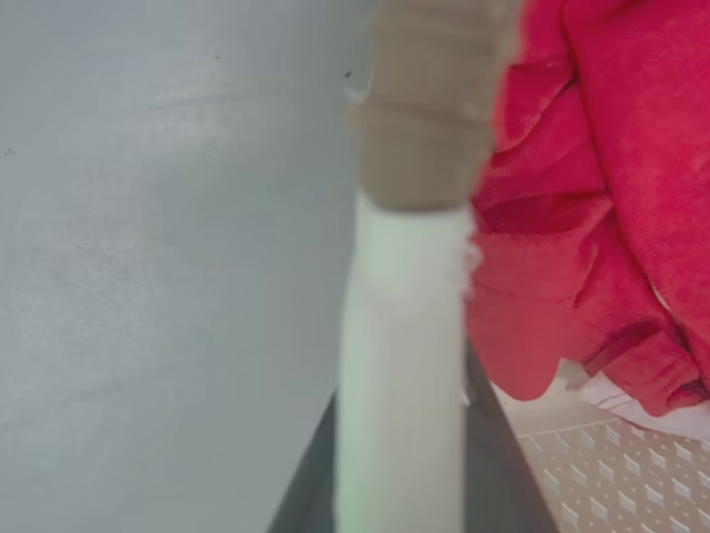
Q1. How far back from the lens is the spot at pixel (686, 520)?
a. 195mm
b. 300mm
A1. a

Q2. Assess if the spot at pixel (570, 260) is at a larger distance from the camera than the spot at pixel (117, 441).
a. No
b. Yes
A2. a

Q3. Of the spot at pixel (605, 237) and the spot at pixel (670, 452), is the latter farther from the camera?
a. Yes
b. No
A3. a

